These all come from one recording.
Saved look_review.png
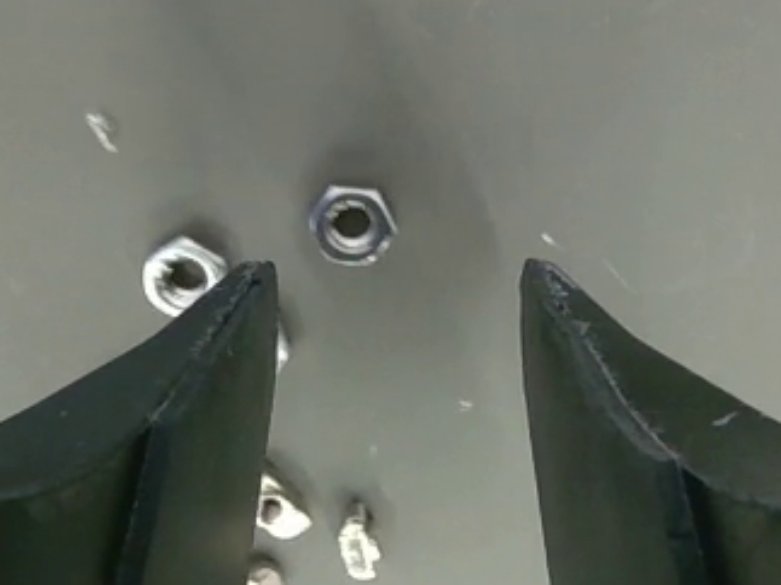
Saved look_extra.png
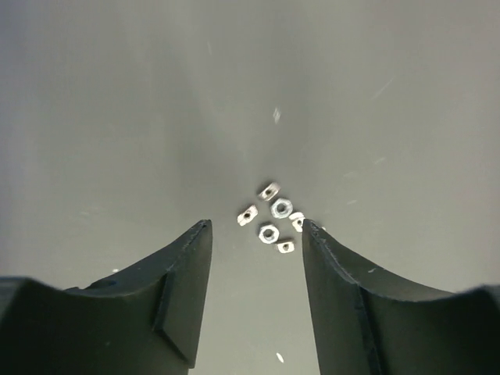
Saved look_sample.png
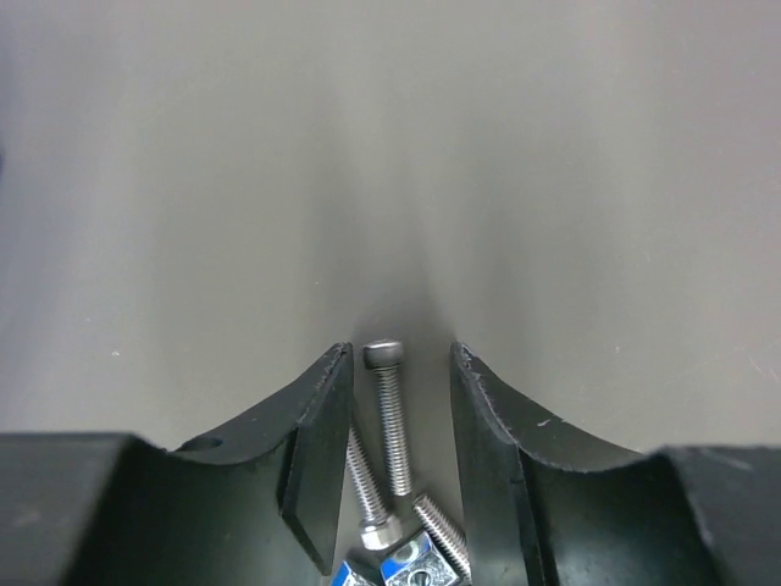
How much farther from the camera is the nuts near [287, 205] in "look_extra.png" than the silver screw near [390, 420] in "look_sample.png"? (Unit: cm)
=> 5.8 cm.
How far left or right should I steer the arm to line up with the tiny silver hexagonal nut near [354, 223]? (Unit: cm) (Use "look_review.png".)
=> 0.7 cm left.
